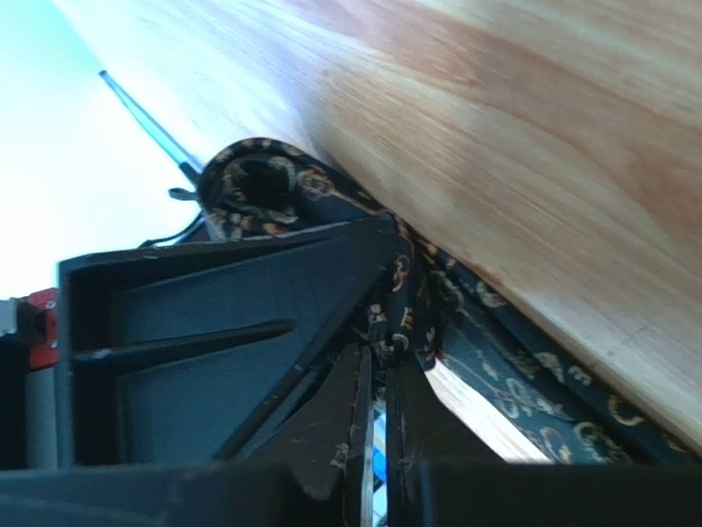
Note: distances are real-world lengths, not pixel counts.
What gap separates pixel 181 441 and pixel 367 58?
0.291ft

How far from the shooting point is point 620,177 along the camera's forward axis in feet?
0.23

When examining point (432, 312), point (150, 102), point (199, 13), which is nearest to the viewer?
point (432, 312)

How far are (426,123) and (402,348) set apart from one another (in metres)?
0.05

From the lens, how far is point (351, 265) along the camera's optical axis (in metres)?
0.14

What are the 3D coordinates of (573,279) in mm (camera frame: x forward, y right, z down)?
(99, 37, 3)

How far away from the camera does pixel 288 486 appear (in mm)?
37

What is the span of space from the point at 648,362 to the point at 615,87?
0.05 m

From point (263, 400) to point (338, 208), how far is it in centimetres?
5.3

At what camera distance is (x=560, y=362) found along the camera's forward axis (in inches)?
4.85

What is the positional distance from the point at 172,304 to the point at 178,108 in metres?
0.26

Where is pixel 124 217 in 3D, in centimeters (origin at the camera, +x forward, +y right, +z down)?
(78.5, -28.4, -5.8)

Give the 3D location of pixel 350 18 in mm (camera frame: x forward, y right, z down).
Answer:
(100, 0, -40)

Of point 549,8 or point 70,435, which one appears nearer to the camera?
point 549,8

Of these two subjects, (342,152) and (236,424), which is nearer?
(236,424)

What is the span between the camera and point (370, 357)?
13.0 centimetres

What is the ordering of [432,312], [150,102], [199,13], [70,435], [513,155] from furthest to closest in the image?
1. [150,102]
2. [199,13]
3. [432,312]
4. [70,435]
5. [513,155]

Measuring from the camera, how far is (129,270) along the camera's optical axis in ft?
0.49

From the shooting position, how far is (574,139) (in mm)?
72

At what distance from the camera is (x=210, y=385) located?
0.453 feet

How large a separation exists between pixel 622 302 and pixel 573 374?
0.04 meters

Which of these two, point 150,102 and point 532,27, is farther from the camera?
point 150,102

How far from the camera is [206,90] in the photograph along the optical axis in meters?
0.26
